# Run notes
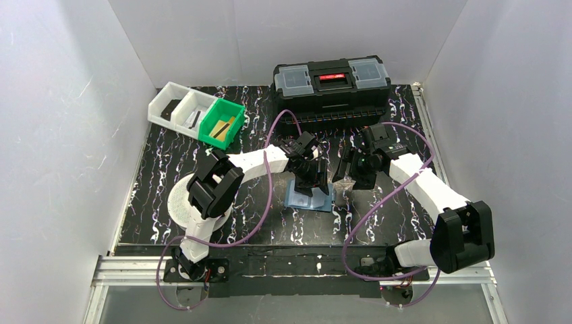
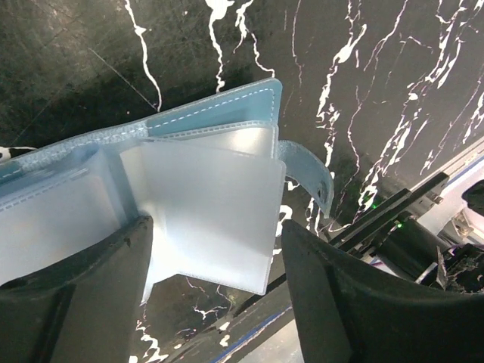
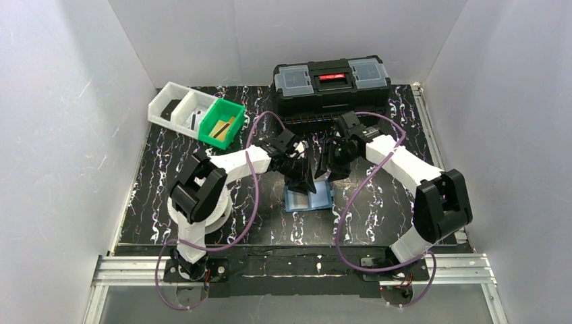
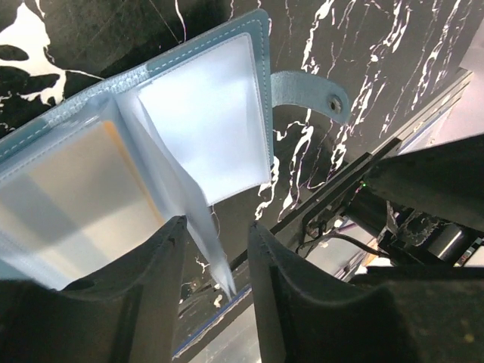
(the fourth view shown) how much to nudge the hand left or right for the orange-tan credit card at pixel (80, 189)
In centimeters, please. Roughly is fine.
left by 5 cm
